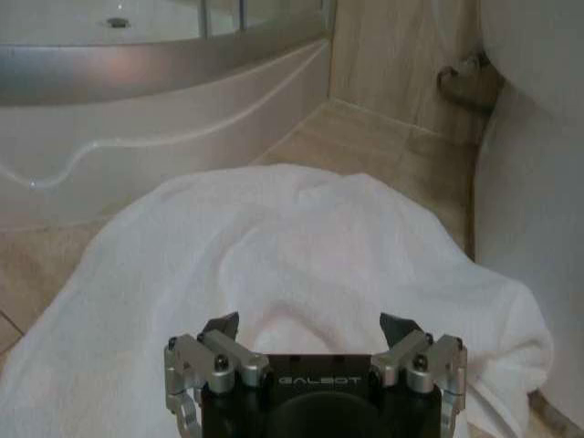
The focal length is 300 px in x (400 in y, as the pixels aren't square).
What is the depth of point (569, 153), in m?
0.32
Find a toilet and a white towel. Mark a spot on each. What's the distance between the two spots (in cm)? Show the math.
Toilet: pixel (527, 178), depth ≈ 38.5 cm
White towel: pixel (311, 251), depth ≈ 39.8 cm
Difference in the image plane ≈ 29.2 cm
Depth difference = 39.8 − 38.5 = 1.3 cm
Distance = √(difference in the image plane² + depth difference²) = √(29.2² + 1.3²) = 29.2 cm
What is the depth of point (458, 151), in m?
0.74
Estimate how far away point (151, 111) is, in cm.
46.9
